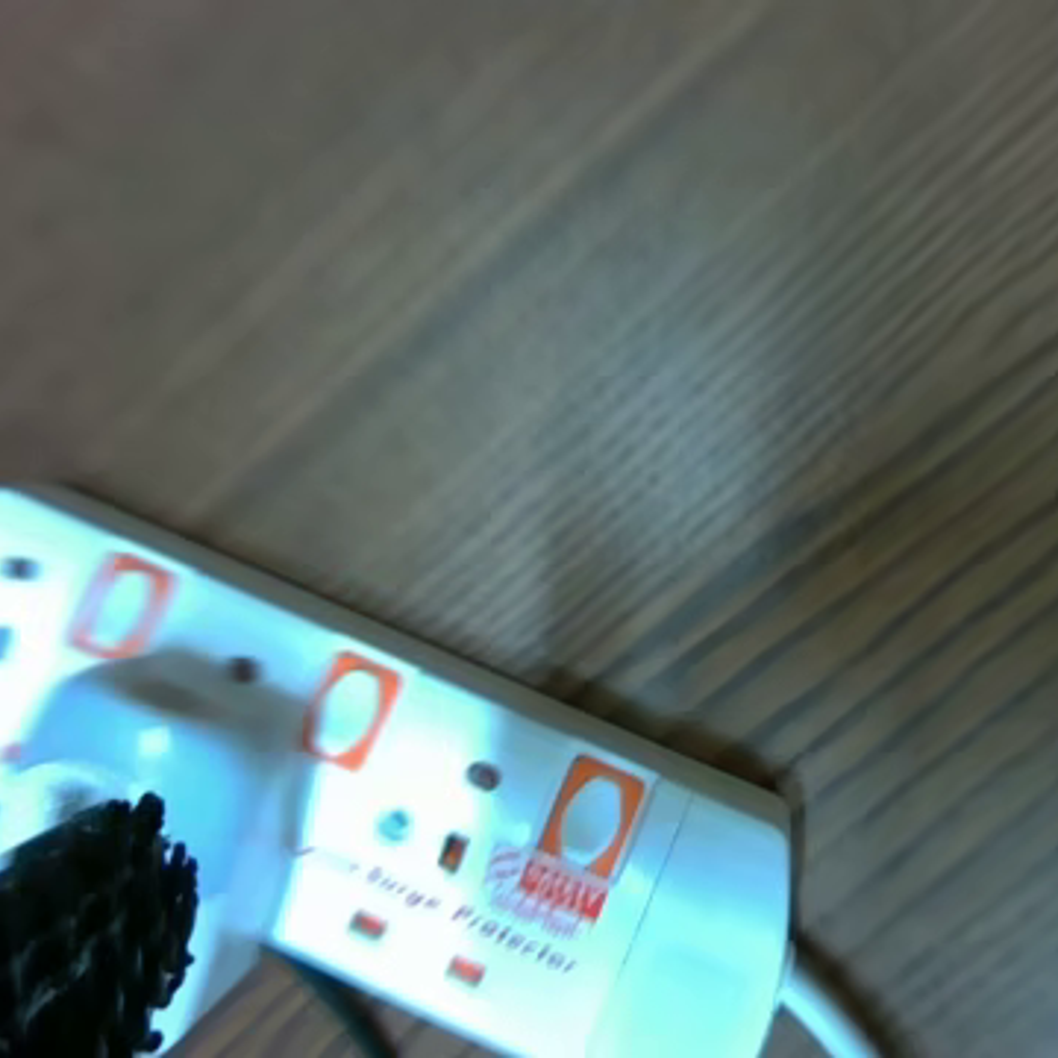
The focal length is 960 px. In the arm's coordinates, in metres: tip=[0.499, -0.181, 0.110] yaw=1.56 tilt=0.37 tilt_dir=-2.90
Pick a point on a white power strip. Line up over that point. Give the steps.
White power strip: at (465, 847)
Spot straight below the gripper: (723, 651)
Error right in the picture ~ -0.051 m
Error up in the picture ~ -0.037 m
Picture right, in the arm's axes = (cos(yaw), sin(yaw)) = (cos(1.56), sin(1.56)) = (0.011, 1.000)
Picture up, in the arm's axes = (-sin(yaw), cos(yaw)) = (-1.000, 0.011)
Move = error right * picture right + error up * picture up = -0.051 * (0.011, 1.000) + (-0.037) * (-1.000, 0.011) = (0.036, -0.051) m
Goal = tip + move = (0.499, -0.181) + (0.036, -0.051) = (0.535, -0.232) m
Length of the move = sqrt(0.036**2 + (-0.051)**2) = 0.062 m
Lined up before moving (within 0.02 m)? 0.062 >= 0.02, so no
